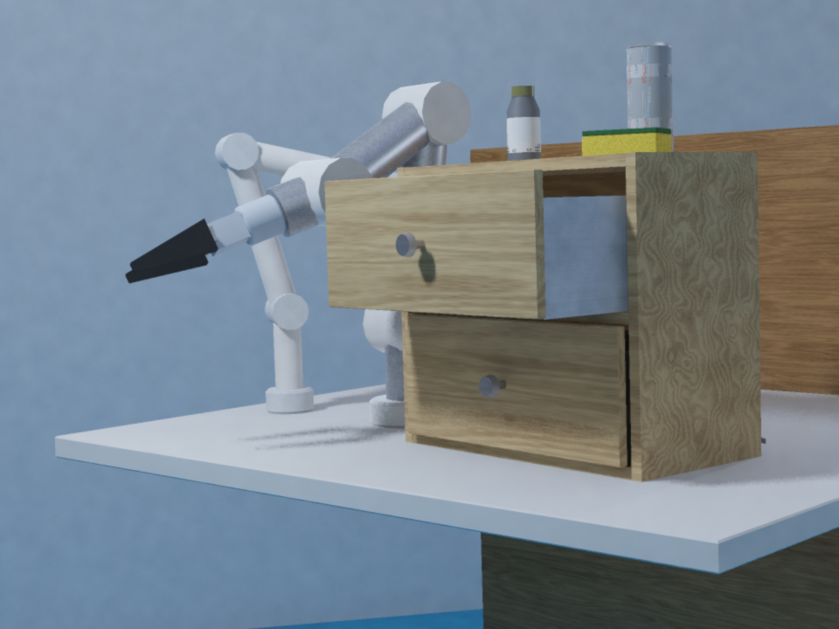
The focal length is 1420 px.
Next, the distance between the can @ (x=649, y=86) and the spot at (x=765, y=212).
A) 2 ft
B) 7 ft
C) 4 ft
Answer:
A
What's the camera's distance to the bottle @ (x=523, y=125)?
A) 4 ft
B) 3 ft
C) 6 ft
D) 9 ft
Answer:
C
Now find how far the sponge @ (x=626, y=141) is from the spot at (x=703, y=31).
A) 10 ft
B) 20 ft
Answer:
A
